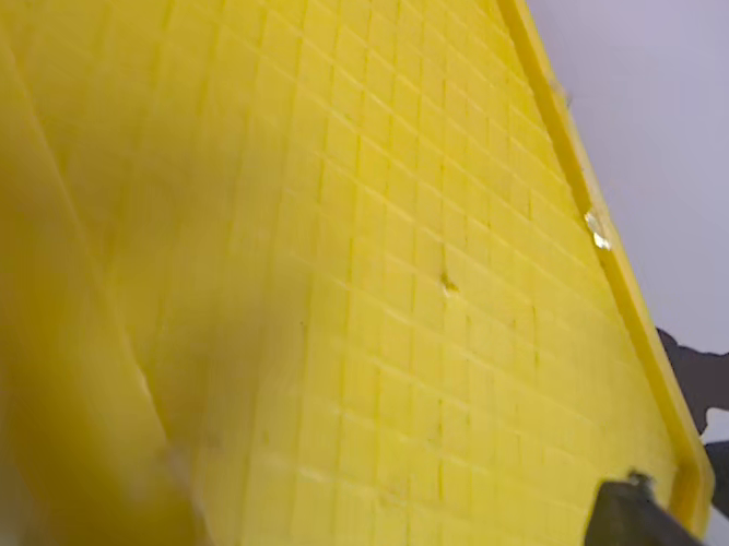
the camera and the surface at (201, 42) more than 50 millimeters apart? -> yes
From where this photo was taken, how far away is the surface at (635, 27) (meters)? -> 0.732
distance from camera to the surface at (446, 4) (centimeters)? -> 18.4
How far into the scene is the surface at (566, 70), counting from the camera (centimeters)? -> 77.2
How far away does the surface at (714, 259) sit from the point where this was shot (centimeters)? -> 76.2
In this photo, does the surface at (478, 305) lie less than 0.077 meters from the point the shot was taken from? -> no
